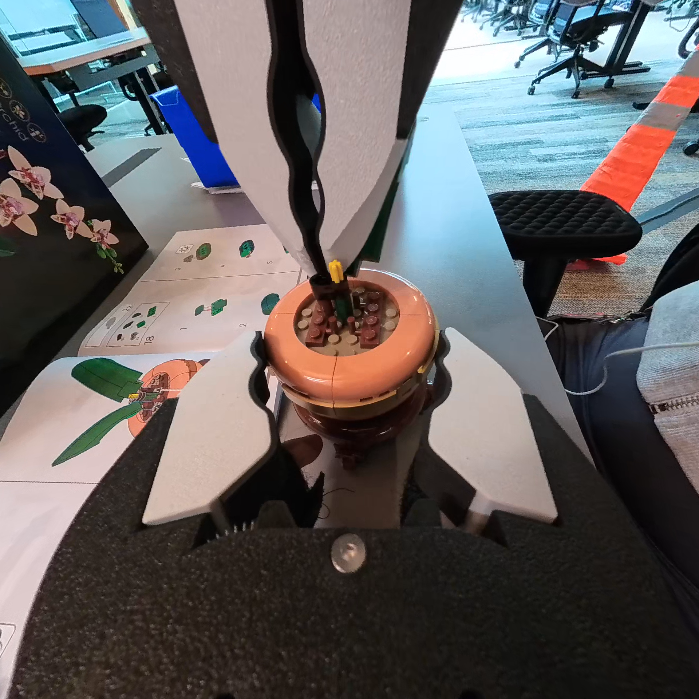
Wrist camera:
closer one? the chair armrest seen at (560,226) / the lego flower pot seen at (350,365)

The lego flower pot.

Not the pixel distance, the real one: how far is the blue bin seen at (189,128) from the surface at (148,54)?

Approx. 292.2 cm.

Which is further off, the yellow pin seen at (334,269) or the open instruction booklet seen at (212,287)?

The open instruction booklet.

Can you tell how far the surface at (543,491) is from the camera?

Approx. 6.2 cm.

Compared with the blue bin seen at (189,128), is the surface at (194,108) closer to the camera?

Yes.

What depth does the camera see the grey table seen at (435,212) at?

Approx. 32.1 cm.

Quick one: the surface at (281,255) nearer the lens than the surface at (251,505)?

No.

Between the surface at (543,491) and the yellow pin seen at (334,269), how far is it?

Approx. 9.1 cm.

